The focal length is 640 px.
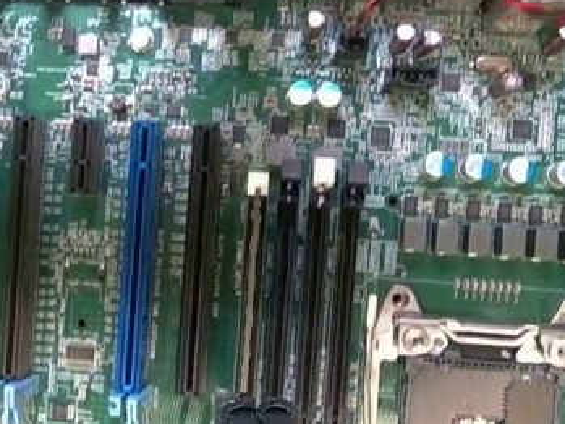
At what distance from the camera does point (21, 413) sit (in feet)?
0.679

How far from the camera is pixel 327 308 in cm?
21.2

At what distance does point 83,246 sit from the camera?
21.4 centimetres

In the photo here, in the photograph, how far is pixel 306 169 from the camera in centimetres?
21.6

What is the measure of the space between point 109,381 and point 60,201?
0.211 feet

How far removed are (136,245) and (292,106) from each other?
69 millimetres

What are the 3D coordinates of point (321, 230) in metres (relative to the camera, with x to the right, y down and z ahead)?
(0.012, 0.006, 0.211)

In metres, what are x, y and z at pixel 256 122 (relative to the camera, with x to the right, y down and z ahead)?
(-0.009, -0.030, 0.218)

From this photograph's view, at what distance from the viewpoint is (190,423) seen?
0.695 ft

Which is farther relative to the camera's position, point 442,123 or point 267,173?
point 442,123

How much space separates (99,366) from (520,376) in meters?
0.140

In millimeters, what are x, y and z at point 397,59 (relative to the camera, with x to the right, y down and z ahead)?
(37, -51, 220)

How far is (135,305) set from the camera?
205mm

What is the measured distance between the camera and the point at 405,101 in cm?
22.0

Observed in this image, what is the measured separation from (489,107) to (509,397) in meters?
0.095

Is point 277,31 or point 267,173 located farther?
point 277,31

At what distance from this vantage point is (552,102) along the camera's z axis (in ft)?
0.728

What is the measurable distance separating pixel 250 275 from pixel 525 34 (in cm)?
12.3

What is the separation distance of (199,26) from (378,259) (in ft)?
0.326

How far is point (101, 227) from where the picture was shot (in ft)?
0.703
